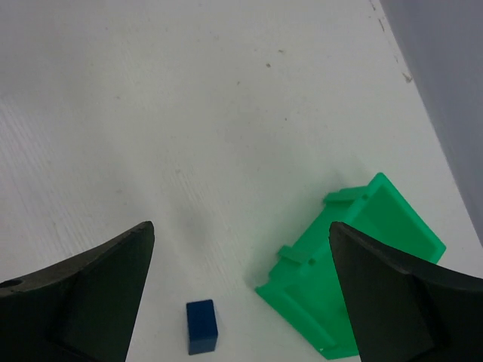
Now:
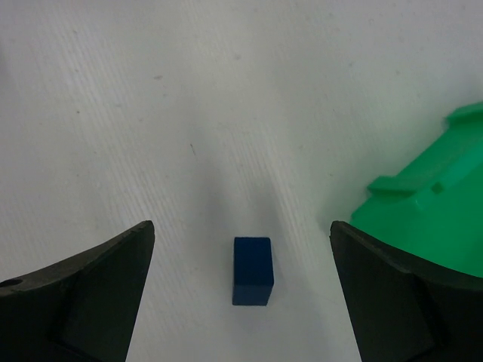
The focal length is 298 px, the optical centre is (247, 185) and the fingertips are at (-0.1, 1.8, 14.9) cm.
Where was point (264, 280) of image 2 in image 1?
[211, 332]
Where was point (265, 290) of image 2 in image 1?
[212, 340]
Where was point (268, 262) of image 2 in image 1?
[212, 318]
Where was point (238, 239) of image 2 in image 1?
[189, 304]
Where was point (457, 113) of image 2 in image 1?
[330, 195]
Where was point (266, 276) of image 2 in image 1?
[212, 329]
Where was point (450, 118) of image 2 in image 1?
[326, 199]
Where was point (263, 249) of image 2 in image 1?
[208, 309]
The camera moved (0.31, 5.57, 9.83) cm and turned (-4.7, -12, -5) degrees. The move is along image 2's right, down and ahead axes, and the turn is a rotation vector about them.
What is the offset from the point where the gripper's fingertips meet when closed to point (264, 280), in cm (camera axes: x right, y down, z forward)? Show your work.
Same point in image 1: (211, 332)
Lens distortion: small, but the point shifts too little to triangulate reliably
Depth by eye ≈ 21.2 cm
Right of the camera = (x - centre x) × depth / focal length = (264 - 247) × 21.2 / 298 = 1.2 cm
Down from the camera = (y - centre y) × depth / focal length = (280 - 185) × 21.2 / 298 = 6.8 cm
From the fingertips = (right, down, depth) - fingertips = (1.2, 6.8, 21.2) - (-0.1, 1.8, 14.9) = (1.3, 5.0, 6.3) cm
Would the fingertips close on that exact spot? no
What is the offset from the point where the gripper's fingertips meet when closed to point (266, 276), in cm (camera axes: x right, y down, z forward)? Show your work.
Same point in image 1: (212, 329)
Lens distortion: small, but the point shifts too little to triangulate reliably
Depth by eye ≈ 21.4 cm
Right of the camera = (x - centre x) × depth / focal length = (266 - 247) × 21.4 / 298 = 1.4 cm
Down from the camera = (y - centre y) × depth / focal length = (276 - 185) × 21.4 / 298 = 6.5 cm
From the fingertips = (right, down, depth) - fingertips = (1.4, 6.5, 21.4) - (-0.1, 1.8, 14.9) = (1.5, 4.7, 6.5) cm
Would the fingertips close on that exact spot? no
